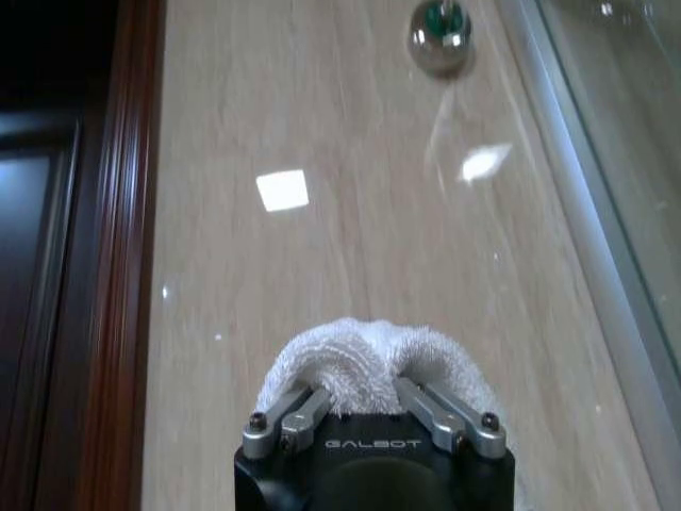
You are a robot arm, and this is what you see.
Going straight from the spot at pixel x=220, y=195 to the towel at x=363, y=357 covers 0.308 m.
The spot at pixel x=534, y=318 sits 0.379 m from the camera.
In camera coordinates, the towel at x=363, y=357 has a depth of 0.164 m.
From the spot at pixel x=394, y=252 to the spot at pixel x=131, y=362 it is 0.284 m.
The distance between the lens and the spot at pixel x=173, y=409 is 0.350 m.
From the viewpoint of this photo, the spot at pixel x=131, y=362 is 0.334 m away.
